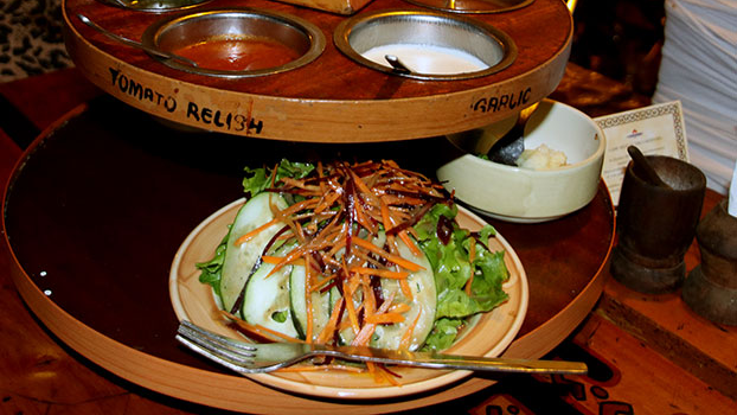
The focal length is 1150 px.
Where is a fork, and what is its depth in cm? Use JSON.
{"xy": [350, 353], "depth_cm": 52.6}
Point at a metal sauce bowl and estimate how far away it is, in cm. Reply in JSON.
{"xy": [236, 32], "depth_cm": 64.5}
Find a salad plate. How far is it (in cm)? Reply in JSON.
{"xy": [347, 381], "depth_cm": 52.4}
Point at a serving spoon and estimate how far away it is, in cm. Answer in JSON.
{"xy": [516, 132], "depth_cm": 67.7}
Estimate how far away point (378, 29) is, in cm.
64.3
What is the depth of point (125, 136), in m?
0.75
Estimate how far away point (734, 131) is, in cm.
76.9
